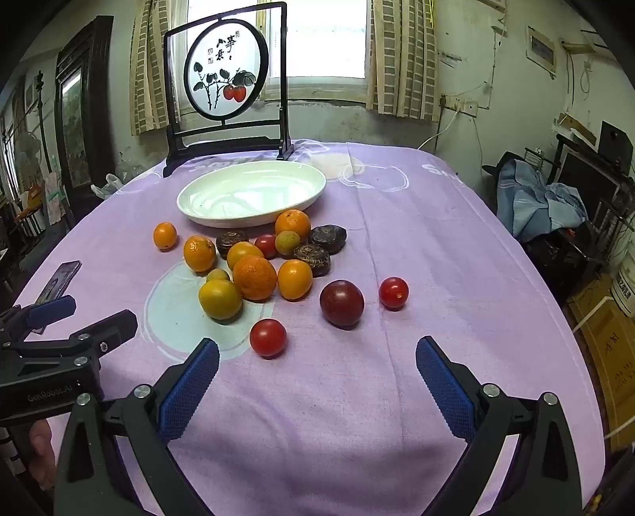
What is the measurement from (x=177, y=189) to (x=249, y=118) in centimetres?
84.9

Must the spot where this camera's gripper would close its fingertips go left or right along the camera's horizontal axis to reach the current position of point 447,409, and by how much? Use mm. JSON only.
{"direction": "right", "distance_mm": 48}

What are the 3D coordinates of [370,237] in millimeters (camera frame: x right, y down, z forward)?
(70, -45, 320)

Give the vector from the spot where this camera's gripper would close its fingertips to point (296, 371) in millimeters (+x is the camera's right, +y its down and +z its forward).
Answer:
(-19, 43, 51)

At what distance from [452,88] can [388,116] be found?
396mm

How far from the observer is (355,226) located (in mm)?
340

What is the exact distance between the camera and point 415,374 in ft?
0.574

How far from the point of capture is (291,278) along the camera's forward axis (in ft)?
0.744

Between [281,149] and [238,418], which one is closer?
[238,418]

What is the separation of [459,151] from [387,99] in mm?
541

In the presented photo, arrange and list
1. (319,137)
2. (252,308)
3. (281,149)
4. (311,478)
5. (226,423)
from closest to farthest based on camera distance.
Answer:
(311,478) → (226,423) → (252,308) → (281,149) → (319,137)

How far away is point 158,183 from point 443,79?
128.8cm

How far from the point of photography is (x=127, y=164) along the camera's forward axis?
3.814 feet

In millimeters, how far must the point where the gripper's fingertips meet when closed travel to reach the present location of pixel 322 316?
94

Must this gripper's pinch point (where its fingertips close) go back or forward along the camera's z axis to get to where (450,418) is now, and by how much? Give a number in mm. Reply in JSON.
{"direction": "back", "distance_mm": 60}

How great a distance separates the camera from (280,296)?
241 millimetres

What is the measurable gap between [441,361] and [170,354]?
0.695 ft

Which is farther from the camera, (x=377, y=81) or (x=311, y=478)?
(x=377, y=81)

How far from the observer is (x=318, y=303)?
236mm

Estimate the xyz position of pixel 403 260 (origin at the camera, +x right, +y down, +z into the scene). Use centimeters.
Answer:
(10.2, -1.2, 28.2)

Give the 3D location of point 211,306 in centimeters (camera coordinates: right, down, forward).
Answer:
(-9.6, 3.2, 20.2)

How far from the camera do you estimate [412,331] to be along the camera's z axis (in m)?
0.207

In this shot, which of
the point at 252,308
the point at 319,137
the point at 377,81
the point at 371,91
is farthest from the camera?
the point at 319,137

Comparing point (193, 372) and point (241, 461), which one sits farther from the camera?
point (241, 461)

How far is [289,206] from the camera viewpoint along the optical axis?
1.012ft

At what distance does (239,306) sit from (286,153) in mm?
491

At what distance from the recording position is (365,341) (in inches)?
7.95
